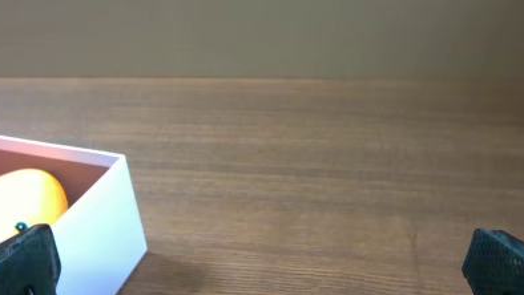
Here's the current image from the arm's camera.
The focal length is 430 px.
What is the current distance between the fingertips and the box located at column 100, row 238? ~22.8 centimeters.
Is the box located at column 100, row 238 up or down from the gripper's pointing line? Down.
